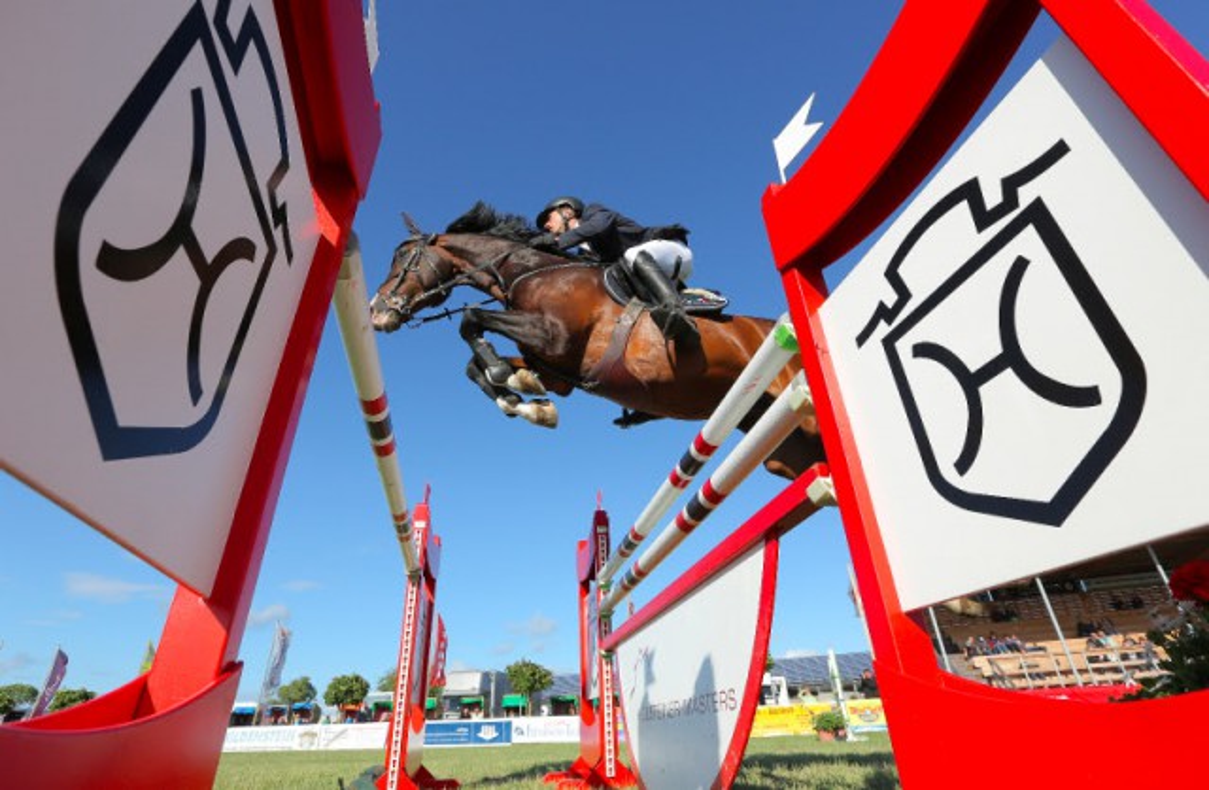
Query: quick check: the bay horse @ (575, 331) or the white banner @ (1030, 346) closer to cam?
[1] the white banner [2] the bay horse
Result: 1
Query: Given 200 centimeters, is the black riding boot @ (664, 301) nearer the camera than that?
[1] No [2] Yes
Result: 1
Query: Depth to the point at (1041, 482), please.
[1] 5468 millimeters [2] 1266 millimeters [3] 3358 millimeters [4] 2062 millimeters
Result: 2
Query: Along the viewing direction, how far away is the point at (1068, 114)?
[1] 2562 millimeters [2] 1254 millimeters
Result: 2
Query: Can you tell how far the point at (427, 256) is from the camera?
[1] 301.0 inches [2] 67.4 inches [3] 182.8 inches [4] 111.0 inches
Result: 3
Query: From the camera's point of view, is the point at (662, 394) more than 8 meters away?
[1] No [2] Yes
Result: 1
